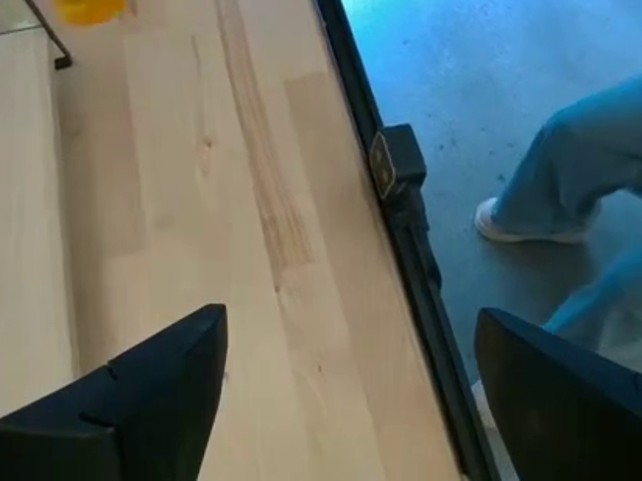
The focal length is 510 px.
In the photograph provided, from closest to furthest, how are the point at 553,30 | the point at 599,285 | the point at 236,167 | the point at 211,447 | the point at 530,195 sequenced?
1. the point at 211,447
2. the point at 236,167
3. the point at 599,285
4. the point at 530,195
5. the point at 553,30

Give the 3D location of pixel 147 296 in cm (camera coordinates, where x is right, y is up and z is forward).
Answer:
(-13.7, -4.4, 39.2)

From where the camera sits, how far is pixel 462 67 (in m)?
1.466

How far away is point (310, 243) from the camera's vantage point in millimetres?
413

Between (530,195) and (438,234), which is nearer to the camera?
(530,195)

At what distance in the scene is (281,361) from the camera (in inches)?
14.84

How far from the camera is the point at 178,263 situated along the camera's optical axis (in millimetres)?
403

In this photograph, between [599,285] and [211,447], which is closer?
[211,447]

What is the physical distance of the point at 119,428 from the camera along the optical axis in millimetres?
59

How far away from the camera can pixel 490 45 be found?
150.0cm

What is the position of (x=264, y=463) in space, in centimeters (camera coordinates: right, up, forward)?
(-4.0, -15.7, 35.1)

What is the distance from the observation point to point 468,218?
1.286 metres

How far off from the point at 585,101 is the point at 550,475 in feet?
2.846

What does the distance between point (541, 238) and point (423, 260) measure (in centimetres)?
93.8

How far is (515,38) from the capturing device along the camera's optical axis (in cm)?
151.6

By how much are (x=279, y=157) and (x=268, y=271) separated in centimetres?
10.4

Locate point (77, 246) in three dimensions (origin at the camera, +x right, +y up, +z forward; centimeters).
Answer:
(-20.0, -0.5, 40.6)

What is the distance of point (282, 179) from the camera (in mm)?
433

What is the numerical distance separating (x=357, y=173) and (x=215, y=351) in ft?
1.168

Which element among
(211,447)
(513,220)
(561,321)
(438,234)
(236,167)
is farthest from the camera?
(438,234)

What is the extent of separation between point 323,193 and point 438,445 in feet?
0.707

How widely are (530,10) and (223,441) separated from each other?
1.638m

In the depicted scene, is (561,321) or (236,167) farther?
(561,321)
